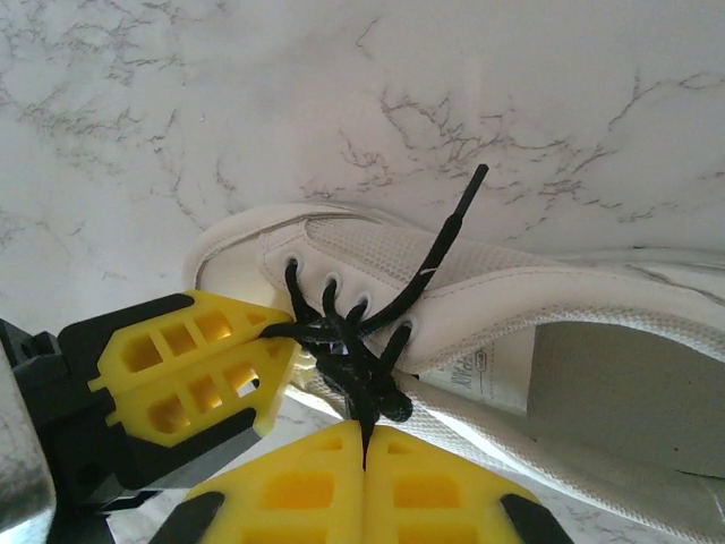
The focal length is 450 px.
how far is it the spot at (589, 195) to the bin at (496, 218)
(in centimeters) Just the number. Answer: Not visible
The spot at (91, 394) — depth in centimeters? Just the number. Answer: 11.9
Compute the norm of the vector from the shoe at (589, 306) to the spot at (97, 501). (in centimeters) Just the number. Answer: 12.8
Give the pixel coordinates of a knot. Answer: (363, 380)
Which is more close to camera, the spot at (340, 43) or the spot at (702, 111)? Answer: spot at (702, 111)
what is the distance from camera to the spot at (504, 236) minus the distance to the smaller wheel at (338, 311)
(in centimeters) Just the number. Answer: Smaller wheel not found
